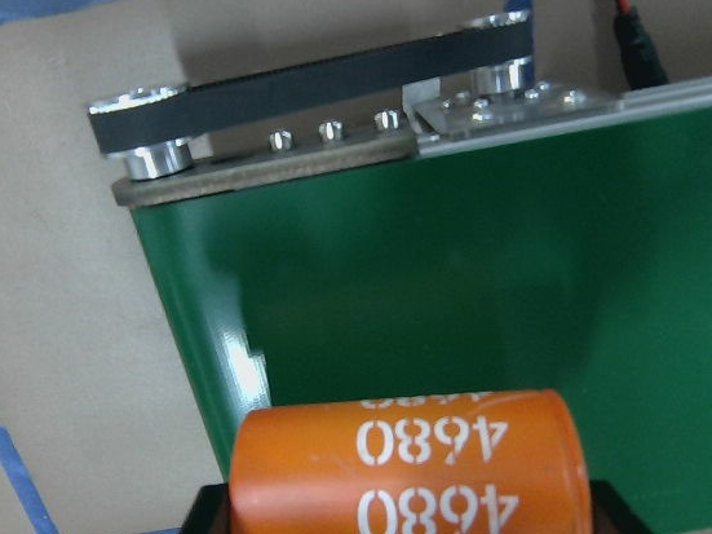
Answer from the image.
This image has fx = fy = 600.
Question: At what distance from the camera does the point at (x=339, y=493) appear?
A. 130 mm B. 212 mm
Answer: A.

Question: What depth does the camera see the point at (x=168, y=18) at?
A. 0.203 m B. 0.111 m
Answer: A.

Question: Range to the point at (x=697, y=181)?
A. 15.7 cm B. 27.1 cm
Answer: A.

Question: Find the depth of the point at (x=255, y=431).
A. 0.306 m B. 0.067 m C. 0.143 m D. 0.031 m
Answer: C.

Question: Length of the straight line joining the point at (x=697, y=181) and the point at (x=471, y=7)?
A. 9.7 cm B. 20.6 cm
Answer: A.

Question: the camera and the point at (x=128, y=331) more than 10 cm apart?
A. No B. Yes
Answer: B.

